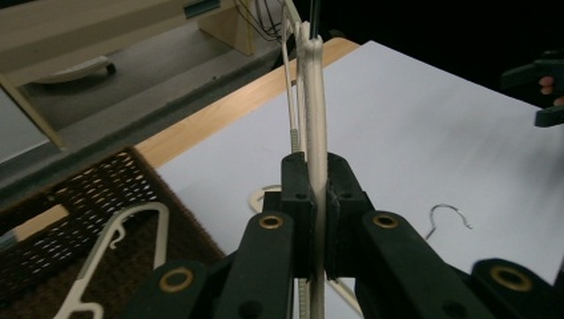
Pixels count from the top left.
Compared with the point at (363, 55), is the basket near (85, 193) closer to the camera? Yes
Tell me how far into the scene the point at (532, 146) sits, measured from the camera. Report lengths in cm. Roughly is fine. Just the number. 48
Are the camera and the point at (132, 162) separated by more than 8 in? Yes
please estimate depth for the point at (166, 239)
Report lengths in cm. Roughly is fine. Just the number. 36
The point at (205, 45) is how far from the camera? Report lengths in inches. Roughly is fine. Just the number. 76
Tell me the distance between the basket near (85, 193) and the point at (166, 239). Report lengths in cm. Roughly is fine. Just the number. 11
